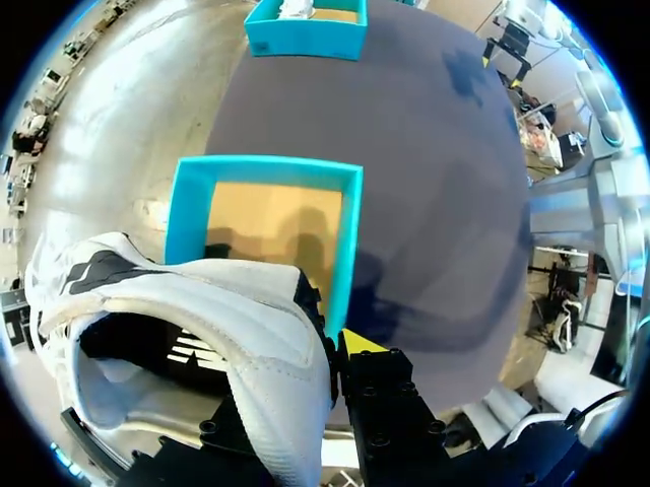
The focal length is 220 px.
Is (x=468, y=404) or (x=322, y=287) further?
(x=468, y=404)

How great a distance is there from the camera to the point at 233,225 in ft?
1.359

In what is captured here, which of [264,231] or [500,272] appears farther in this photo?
[500,272]

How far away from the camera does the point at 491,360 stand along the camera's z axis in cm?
46.7

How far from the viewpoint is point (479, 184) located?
447 millimetres

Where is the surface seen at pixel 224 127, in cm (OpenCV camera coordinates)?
(-23.4, -28.8, 41.2)

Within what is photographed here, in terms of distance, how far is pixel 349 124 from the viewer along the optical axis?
42.7cm

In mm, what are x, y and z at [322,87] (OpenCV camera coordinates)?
(-3, -396, 421)

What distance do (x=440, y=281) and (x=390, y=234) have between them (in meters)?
0.170

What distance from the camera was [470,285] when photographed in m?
0.452

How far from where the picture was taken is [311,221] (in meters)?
0.422

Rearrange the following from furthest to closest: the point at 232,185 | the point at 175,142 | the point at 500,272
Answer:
the point at 175,142
the point at 500,272
the point at 232,185

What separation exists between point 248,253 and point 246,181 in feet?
0.482

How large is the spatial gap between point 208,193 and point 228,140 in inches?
5.42

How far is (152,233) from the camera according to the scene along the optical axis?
1.149 meters

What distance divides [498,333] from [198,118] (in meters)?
2.006

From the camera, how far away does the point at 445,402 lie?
1.518 ft
